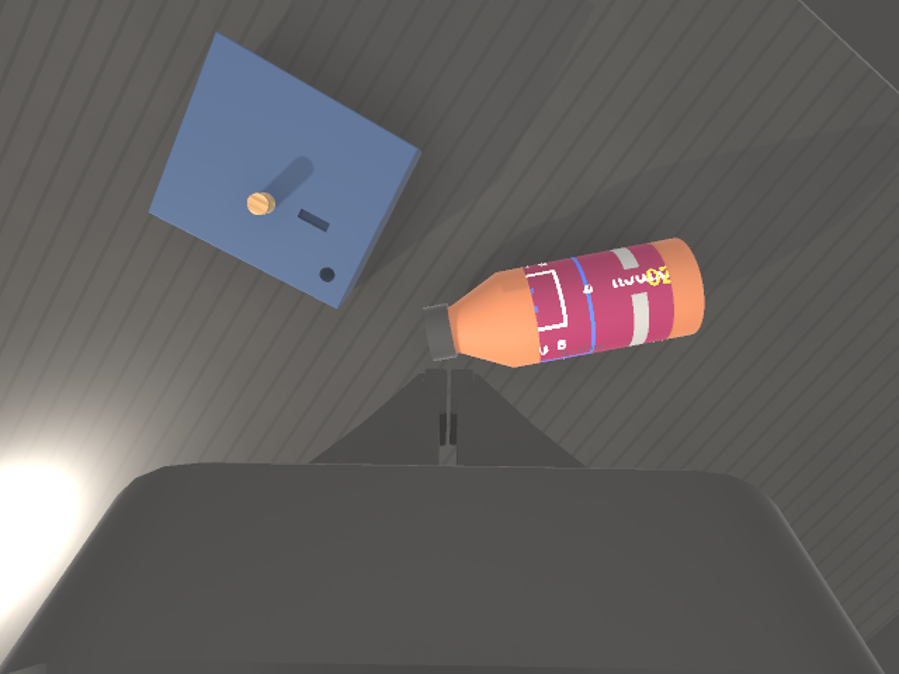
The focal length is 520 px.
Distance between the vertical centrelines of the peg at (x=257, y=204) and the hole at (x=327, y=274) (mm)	44
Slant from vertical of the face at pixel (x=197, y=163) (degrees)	90
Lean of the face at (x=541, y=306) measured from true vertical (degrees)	67
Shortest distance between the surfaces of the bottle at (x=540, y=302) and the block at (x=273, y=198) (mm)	40
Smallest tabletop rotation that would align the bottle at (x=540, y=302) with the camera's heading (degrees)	81
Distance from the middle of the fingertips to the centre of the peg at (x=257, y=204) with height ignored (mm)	94
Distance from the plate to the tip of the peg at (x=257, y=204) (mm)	10
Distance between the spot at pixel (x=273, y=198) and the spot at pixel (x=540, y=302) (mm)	138
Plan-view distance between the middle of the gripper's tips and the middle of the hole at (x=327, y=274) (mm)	59
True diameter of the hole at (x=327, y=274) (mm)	8
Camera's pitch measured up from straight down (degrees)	17
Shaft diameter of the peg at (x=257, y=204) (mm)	10
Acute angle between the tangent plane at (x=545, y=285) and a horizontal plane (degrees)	47
